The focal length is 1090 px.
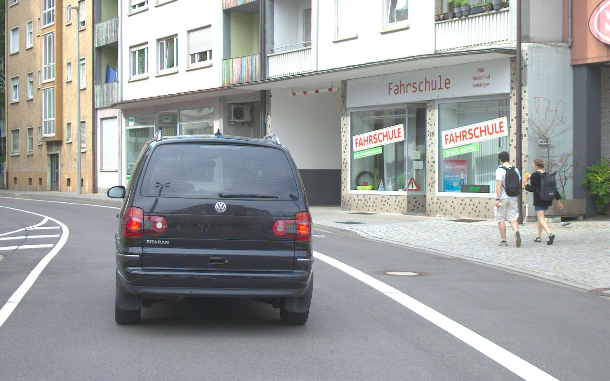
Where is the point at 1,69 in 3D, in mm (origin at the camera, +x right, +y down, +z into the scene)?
(-18431, -7124, 66599)

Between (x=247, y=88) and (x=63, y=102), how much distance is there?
2028 centimetres

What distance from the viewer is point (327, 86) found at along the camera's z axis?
109 ft

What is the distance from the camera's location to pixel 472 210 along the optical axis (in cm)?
2667

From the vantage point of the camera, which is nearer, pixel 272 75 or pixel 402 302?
pixel 402 302

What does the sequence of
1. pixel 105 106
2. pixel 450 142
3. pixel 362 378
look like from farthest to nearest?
pixel 105 106 → pixel 450 142 → pixel 362 378

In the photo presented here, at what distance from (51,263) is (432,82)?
1541 centimetres

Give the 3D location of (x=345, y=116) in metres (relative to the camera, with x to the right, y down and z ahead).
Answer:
(1.41, -2.32, 36.38)

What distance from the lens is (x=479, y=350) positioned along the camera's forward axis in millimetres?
9058

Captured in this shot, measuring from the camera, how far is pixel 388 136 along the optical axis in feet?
98.3

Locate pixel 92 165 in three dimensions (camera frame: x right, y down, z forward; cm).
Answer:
(-977, -97, 5047)

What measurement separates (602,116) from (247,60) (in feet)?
50.6

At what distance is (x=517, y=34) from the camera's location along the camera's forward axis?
82.7 ft

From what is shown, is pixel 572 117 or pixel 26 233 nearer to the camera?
pixel 26 233

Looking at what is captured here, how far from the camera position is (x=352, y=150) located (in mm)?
31445

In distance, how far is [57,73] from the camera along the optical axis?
5562 cm

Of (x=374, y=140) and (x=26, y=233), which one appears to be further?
(x=374, y=140)

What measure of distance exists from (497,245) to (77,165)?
37140 millimetres

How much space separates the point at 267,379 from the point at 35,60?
55592mm

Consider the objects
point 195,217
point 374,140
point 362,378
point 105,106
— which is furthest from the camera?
point 105,106

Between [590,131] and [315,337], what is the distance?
56.5 feet

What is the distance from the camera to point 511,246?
19.7 metres

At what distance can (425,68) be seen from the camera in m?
28.3
